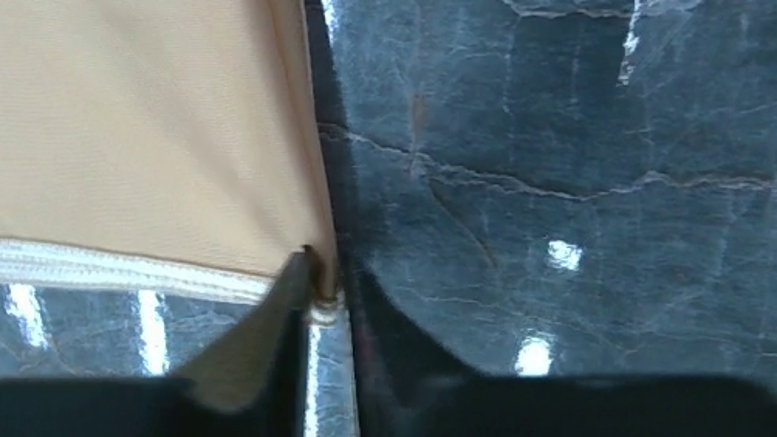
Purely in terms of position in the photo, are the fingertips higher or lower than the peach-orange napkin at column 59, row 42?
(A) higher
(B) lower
(B)

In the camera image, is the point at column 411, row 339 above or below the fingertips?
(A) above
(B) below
(B)

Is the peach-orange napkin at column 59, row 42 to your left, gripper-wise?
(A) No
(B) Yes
(B)

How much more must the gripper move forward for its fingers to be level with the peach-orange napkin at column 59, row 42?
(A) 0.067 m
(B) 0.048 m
(B)

